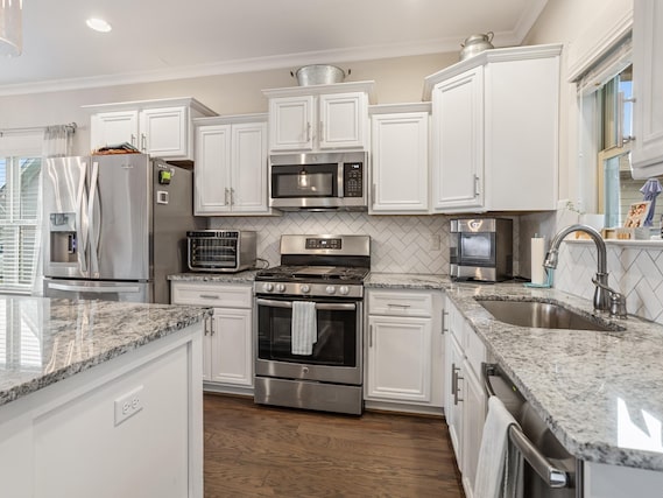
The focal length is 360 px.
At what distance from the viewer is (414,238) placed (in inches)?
122

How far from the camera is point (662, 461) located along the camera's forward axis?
1.72ft

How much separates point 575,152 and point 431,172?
92 centimetres

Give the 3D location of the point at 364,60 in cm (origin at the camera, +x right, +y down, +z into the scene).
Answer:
(28, -163, 315)

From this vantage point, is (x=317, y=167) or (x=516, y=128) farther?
(x=317, y=167)

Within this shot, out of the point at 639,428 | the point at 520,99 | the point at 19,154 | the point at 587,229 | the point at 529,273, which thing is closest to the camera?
the point at 639,428

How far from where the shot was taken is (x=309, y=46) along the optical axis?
305 centimetres

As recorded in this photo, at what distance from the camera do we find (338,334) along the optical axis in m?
2.55

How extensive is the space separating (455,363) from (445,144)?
4.79ft

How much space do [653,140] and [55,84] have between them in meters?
4.88

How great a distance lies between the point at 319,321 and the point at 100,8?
265 cm

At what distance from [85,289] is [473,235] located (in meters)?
2.87

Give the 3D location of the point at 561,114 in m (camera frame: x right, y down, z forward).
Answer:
(1.36, -0.79, 2.17)

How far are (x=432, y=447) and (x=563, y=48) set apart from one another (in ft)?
8.04

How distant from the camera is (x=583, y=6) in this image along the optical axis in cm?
189

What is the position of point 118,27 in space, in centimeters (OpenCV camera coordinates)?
(-162, -168, 273)

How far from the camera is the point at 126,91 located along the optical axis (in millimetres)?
3654

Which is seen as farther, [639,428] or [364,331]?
[364,331]

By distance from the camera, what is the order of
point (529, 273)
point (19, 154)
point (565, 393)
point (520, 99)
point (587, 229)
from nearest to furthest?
point (565, 393), point (587, 229), point (520, 99), point (529, 273), point (19, 154)

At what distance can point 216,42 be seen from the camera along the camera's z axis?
2.98 meters

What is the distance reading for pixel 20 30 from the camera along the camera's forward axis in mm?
1439

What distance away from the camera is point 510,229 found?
2.57m
